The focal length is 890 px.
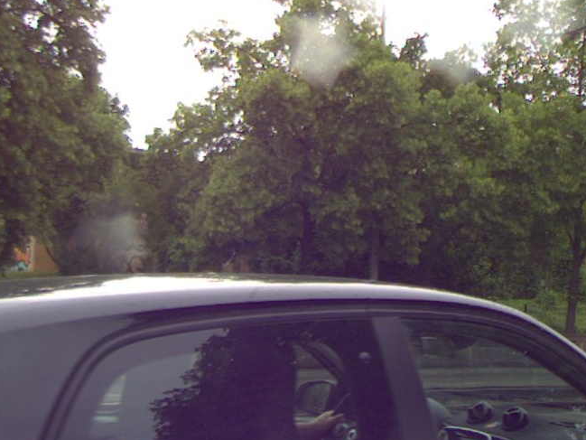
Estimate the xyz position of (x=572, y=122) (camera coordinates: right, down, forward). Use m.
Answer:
(8.56, -2.81, 28.13)

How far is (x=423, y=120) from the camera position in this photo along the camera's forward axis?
2401cm

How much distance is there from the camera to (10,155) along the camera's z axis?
18.6 metres

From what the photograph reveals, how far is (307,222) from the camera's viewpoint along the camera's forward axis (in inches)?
957

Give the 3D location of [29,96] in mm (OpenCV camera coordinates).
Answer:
(-5618, -2516, 18906)

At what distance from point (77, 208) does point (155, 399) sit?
2318 cm

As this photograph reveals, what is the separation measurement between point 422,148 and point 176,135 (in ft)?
22.5

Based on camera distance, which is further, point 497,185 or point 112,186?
point 497,185

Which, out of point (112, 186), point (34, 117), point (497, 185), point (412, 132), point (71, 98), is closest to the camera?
point (34, 117)

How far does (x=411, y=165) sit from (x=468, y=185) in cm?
193

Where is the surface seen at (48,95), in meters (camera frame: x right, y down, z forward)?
(-5.63, -2.72, 20.37)

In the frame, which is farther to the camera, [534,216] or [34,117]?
[534,216]

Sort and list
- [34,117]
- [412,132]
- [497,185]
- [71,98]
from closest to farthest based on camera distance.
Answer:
[34,117]
[71,98]
[412,132]
[497,185]

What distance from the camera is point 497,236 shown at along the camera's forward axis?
27.7 m

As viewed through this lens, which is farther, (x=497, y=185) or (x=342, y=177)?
(x=497, y=185)

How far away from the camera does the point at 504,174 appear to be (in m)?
27.4

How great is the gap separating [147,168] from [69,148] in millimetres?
6422

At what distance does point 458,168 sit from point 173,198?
8534 mm

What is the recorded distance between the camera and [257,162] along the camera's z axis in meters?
22.2

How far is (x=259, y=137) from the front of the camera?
2508 centimetres

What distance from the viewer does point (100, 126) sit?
22.2m

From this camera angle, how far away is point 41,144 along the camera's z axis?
64.4ft

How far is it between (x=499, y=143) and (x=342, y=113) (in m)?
4.32
